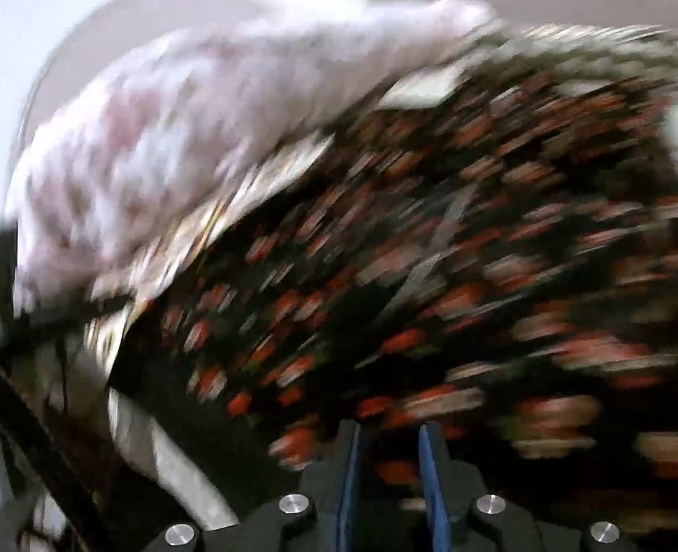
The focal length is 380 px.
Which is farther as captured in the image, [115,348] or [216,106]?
[216,106]

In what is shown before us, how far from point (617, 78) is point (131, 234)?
886mm

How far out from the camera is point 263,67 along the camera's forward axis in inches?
22.38

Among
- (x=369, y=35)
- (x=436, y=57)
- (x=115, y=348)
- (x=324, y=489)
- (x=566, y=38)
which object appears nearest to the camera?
(x=324, y=489)

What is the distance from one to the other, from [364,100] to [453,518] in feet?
2.585

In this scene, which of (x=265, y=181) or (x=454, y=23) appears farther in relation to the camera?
(x=454, y=23)

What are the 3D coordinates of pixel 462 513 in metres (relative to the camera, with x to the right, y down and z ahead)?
(0.026, 0.051, 0.066)

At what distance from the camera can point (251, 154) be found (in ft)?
2.112

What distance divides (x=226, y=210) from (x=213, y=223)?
0.030 metres

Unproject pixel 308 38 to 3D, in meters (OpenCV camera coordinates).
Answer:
(-0.068, -0.430, 0.581)

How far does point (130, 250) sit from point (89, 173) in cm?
16.7

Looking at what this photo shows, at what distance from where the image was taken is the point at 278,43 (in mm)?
570

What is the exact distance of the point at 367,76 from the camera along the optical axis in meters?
0.687

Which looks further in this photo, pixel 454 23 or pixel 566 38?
pixel 454 23

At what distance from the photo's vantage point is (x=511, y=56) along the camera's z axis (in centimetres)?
51.4

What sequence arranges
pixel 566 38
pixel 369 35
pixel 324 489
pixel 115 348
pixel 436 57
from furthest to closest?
pixel 436 57 > pixel 369 35 > pixel 566 38 > pixel 115 348 > pixel 324 489

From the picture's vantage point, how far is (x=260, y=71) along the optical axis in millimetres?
569

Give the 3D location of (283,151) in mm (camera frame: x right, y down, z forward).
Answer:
(-104, -229, 658)

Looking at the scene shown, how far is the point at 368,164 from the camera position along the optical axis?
39.0cm

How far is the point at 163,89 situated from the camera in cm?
53.7

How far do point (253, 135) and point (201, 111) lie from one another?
0.344ft

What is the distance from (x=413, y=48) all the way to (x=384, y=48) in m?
0.110

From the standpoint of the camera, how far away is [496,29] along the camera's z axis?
0.519 meters
